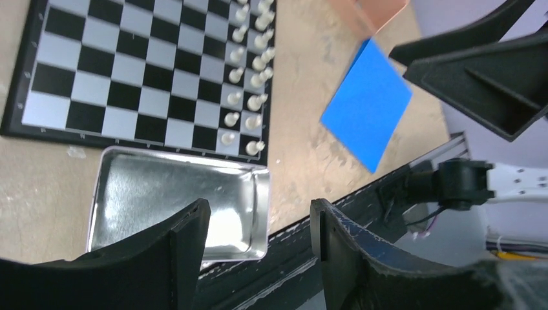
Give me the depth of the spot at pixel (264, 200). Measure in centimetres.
I'd estimate 36.9 cm.
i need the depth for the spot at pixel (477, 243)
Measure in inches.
I'd say 27.7 in.
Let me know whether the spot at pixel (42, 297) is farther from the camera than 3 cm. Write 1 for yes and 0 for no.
1
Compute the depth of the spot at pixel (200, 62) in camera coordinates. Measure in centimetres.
Maybe 36.1 cm.
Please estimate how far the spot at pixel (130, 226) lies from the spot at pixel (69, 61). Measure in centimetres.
Roughly 18.5 cm.
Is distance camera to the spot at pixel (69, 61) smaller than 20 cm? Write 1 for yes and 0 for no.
0
